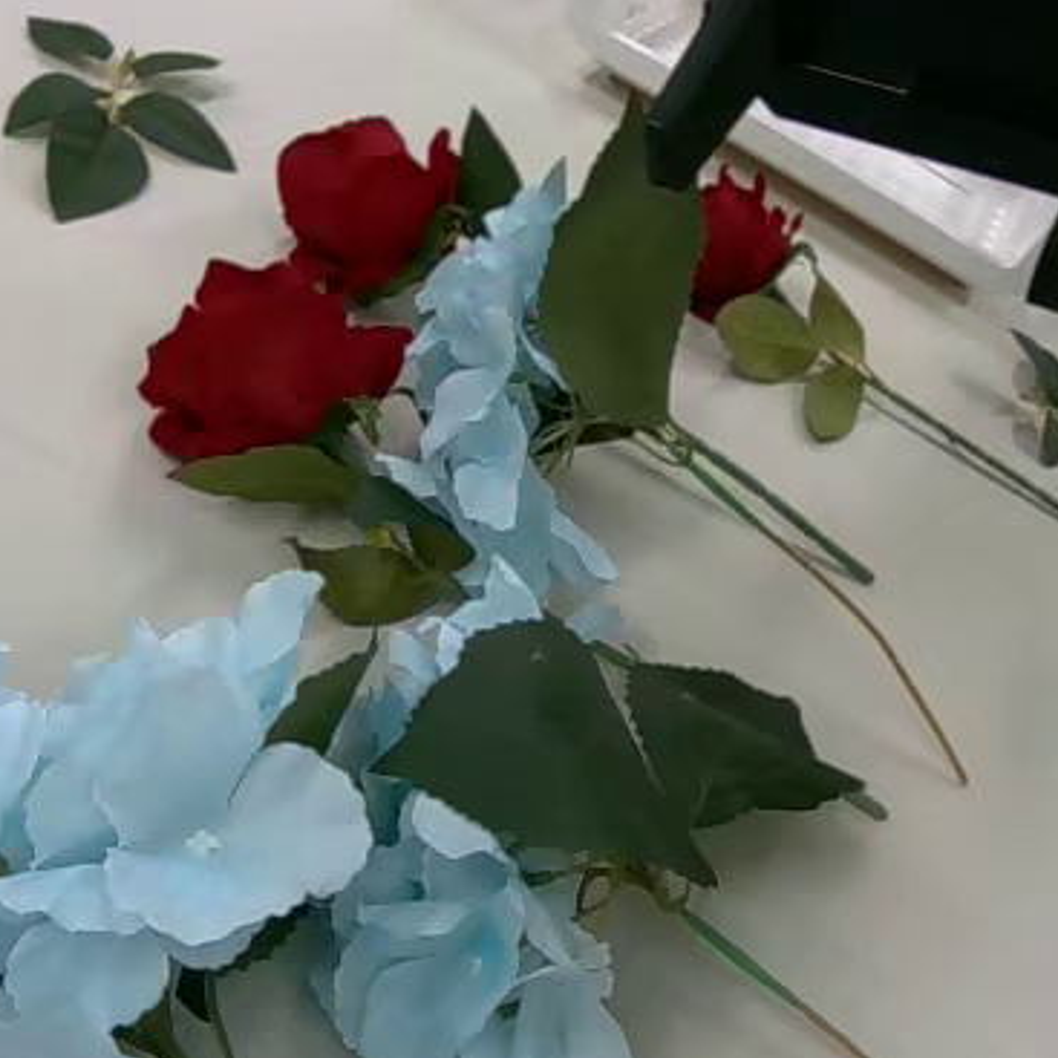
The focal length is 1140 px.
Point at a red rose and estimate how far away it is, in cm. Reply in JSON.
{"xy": [246, 356], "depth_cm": 37.6}
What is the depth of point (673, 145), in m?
0.279
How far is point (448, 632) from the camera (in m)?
0.307
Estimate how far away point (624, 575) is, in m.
0.460
